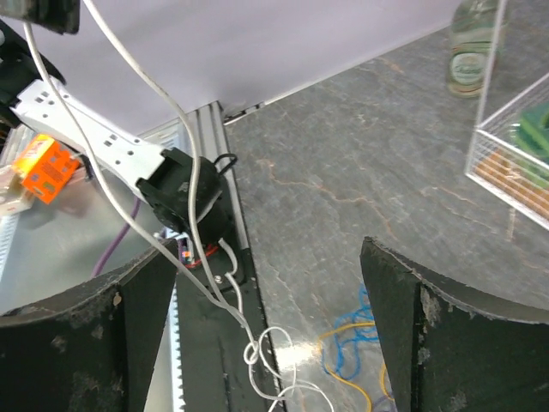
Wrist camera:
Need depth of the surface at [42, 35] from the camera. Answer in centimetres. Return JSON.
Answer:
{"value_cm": 53.0}
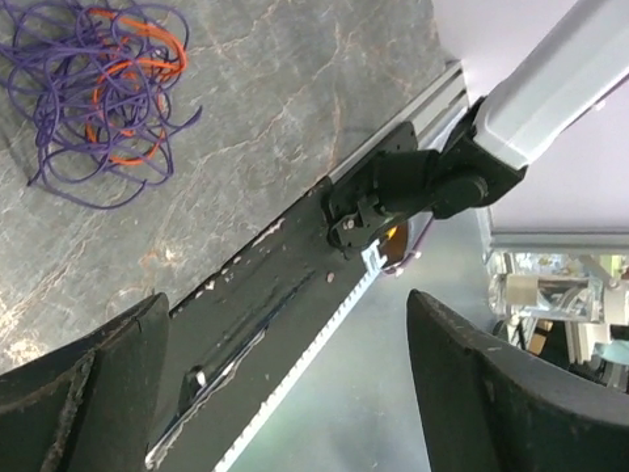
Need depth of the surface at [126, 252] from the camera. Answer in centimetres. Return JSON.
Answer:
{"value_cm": 30.6}
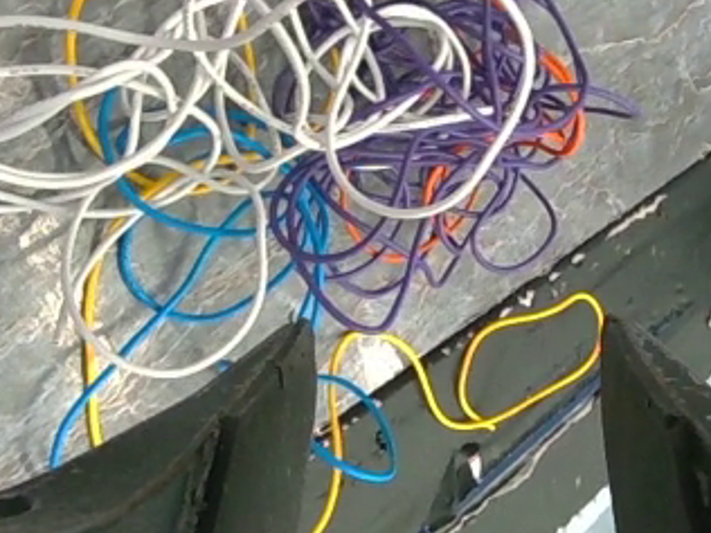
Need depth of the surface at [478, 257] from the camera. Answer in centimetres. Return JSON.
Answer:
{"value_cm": 29.5}
